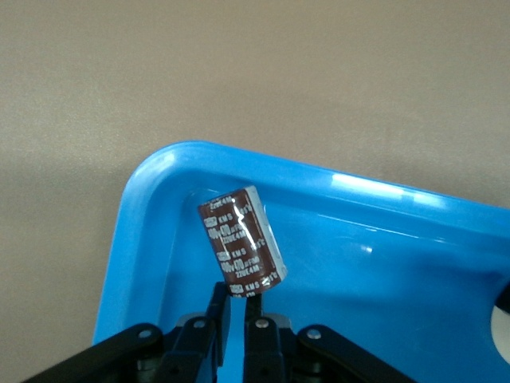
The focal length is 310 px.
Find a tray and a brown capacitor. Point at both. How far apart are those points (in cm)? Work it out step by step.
Tray: pixel (399, 266), depth ≈ 17.3 cm
Brown capacitor: pixel (234, 219), depth ≈ 12.2 cm
Offset in the image plane ≈ 9.4 cm
Depth offset = 17.3 − 12.2 = 5.1 cm
Distance = √(offset in the image plane² + depth offset²) = √(9.4² + 5.1²) = 10.7 cm
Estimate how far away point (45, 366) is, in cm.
18.1
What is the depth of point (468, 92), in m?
0.175
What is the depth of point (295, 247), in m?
0.173
